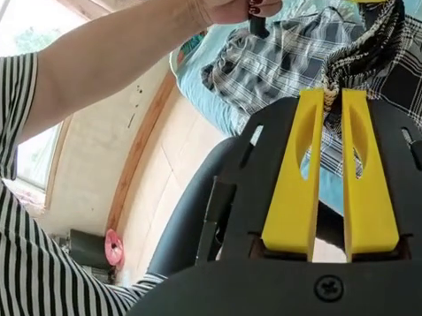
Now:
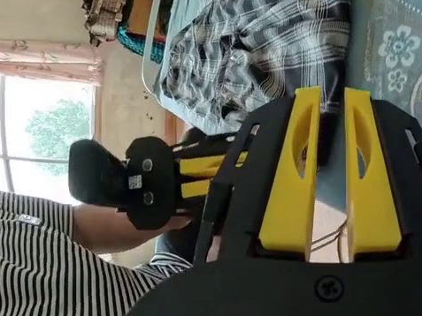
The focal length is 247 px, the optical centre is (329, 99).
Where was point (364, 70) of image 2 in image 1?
out of view
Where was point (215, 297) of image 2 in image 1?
on the gripper
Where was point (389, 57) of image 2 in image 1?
out of view
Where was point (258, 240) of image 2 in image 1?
on the gripper
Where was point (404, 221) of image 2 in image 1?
on the gripper
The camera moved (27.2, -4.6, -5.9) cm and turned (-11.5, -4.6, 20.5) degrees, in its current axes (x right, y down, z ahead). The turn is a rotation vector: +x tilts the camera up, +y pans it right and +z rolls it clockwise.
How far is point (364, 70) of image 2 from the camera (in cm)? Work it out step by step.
In image 1: out of view, so can't triangulate
Estimated depth ~ 28.9 cm
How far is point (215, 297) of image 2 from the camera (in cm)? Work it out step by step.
In image 1: it moves with the camera, so can't triangulate
Estimated depth ~ 4.1 cm
